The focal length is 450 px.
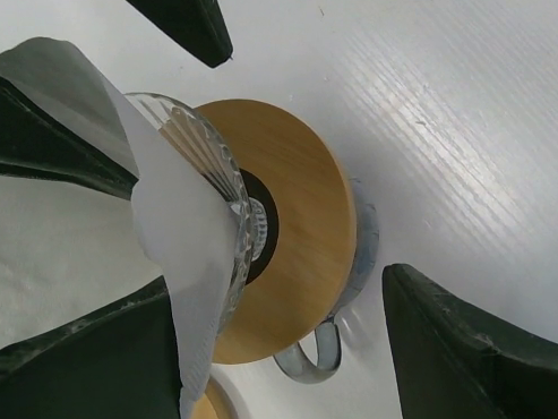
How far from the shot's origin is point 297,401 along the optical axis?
290mm

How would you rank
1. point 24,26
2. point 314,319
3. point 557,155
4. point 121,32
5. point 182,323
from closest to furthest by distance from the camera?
1. point 182,323
2. point 314,319
3. point 557,155
4. point 121,32
5. point 24,26

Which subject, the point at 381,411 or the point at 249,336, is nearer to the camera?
the point at 249,336

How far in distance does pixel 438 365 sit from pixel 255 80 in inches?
10.70

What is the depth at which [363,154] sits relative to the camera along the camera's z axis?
0.940 ft

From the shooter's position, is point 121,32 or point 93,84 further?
point 121,32

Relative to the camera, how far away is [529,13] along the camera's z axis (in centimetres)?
25.3

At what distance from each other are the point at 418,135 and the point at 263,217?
0.133 metres

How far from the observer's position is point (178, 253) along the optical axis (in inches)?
4.93

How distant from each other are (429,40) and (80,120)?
225 mm

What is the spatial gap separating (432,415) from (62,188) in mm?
141

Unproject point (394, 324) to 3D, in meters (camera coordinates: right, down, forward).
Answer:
(0.035, 0.034, 0.131)

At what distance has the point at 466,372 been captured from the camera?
0.239 feet

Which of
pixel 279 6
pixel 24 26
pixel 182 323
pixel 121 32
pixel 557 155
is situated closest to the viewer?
pixel 182 323

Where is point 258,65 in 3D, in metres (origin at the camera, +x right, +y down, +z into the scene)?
(-0.015, -0.105, 0.324)

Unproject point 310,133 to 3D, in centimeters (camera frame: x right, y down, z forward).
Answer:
(1.4, -3.3, 19.1)

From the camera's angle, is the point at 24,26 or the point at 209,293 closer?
the point at 209,293

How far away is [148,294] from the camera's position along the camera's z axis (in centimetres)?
10.7

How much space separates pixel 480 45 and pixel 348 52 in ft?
0.274

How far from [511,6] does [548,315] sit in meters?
0.182

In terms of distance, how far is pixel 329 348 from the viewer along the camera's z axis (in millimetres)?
250

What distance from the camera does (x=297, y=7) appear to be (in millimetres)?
316

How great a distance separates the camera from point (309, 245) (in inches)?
7.31
